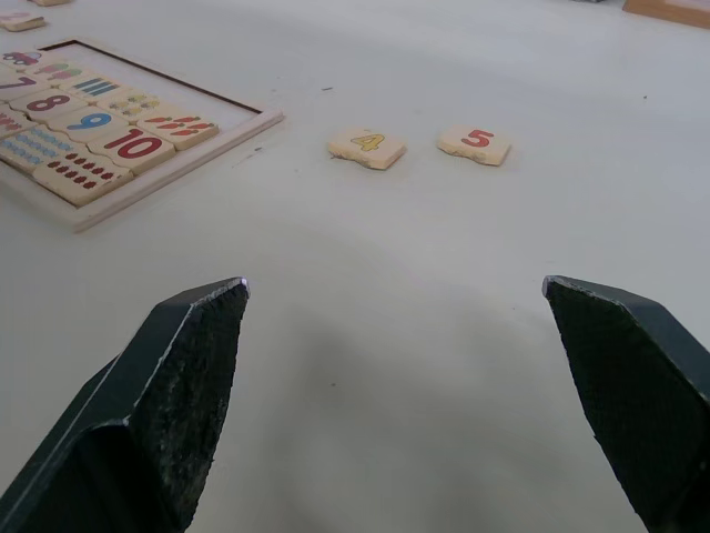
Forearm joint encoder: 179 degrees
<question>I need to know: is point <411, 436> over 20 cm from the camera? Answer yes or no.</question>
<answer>no</answer>
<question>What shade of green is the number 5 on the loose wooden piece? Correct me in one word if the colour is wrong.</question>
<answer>Red</answer>
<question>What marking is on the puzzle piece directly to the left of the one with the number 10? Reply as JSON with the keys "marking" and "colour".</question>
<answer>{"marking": "9", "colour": "blue"}</answer>
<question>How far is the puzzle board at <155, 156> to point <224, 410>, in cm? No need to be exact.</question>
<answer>about 17 cm</answer>
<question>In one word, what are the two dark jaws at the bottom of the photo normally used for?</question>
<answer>Gripping</answer>
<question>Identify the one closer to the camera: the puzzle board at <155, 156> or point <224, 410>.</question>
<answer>point <224, 410></answer>
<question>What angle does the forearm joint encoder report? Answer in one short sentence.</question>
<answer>The forearm joint encoder reports 179 degrees.</answer>
